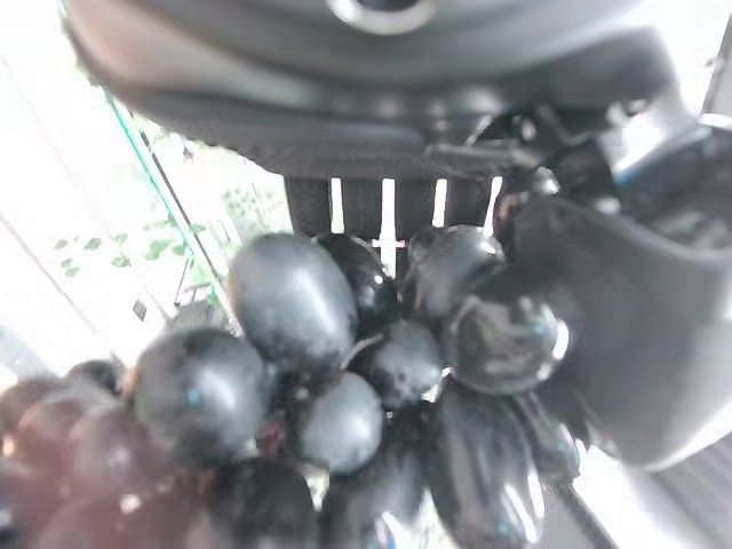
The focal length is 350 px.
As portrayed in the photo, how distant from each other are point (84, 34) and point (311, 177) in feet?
0.195

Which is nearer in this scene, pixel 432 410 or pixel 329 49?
pixel 329 49

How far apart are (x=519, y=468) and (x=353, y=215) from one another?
0.278ft

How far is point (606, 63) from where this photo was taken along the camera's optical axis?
46 millimetres

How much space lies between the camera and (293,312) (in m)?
0.057

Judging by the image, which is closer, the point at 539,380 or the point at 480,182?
the point at 539,380

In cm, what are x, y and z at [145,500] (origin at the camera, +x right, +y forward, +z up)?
(-4.2, 6.0, -3.7)

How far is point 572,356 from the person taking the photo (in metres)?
0.067

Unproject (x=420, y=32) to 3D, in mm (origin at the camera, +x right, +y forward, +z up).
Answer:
(4, 41, 30)

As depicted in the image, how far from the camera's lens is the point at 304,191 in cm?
10.6

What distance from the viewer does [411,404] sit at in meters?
0.070

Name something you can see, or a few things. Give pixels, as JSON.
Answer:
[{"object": "dark grapes", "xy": [343, 379]}]

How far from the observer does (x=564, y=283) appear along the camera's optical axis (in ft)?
0.211

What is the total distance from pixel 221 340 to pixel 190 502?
2.5 cm

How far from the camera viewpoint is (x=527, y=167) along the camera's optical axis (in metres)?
0.064

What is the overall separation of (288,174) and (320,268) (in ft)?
0.129

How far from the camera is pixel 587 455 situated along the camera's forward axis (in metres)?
0.072

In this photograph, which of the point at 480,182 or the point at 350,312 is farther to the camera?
the point at 480,182
